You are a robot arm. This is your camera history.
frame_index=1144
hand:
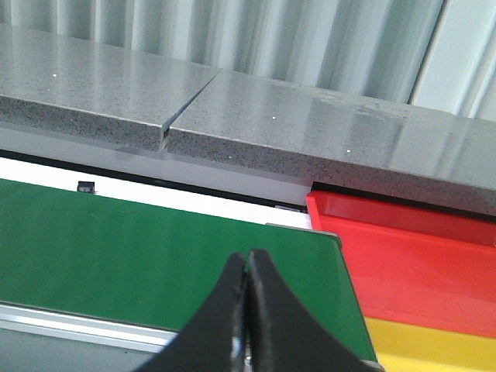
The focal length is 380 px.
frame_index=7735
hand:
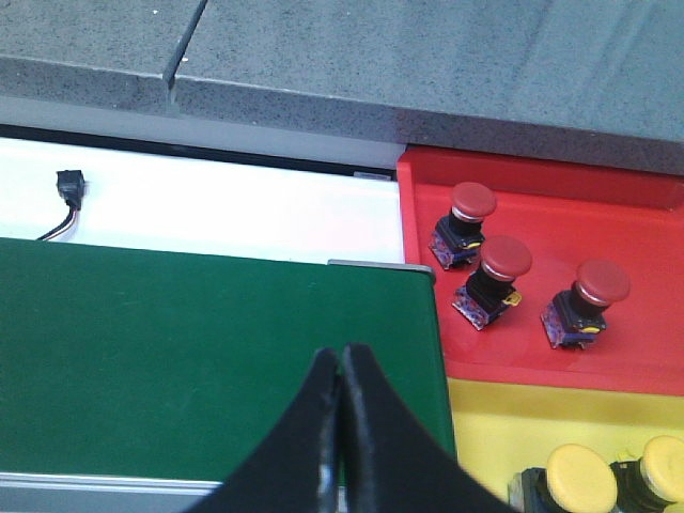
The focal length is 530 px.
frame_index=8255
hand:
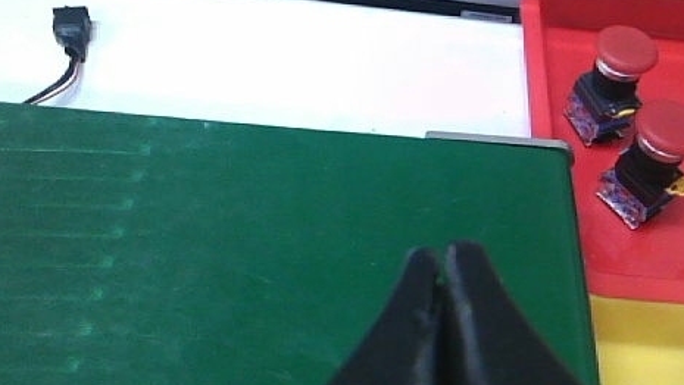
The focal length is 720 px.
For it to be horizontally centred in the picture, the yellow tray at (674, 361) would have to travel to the left.
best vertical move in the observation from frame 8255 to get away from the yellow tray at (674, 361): up
